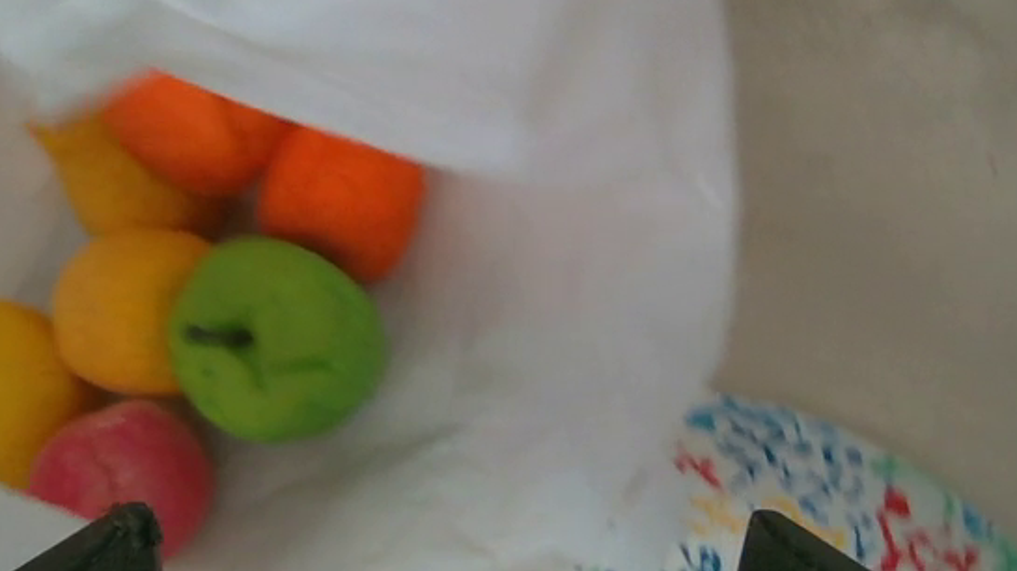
(1) Looking at this image, is the green apple too wide for a gripper whose fingers open to 3 cm?
[A] No [B] Yes
Solution: [B] Yes
(2) Relative to the green apple at (275, 334), where is the orange fruit at (342, 198) along the camera's left/right, up/down and forward/back axes?
[A] right: 1.7 cm, then up: 4.6 cm, then forward: 2.6 cm [B] right: 1.7 cm, then down: 4.6 cm, then forward: 2.6 cm
Solution: [A] right: 1.7 cm, then up: 4.6 cm, then forward: 2.6 cm
